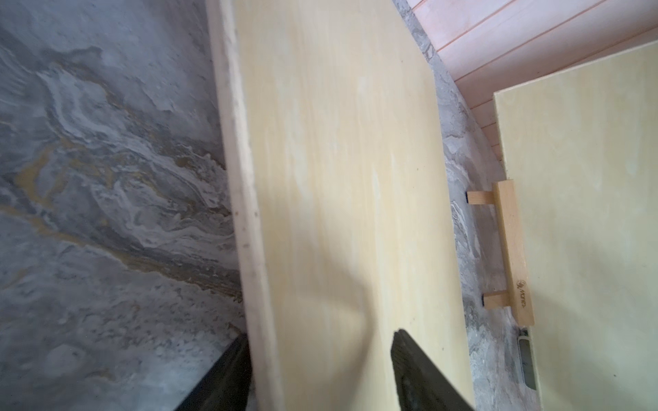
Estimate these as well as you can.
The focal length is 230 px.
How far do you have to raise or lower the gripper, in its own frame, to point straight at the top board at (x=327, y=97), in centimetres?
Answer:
8.3 cm up
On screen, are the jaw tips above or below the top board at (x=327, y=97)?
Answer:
below
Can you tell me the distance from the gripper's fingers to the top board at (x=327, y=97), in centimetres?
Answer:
approx. 9.9 cm
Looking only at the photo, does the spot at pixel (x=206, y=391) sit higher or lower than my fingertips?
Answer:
lower
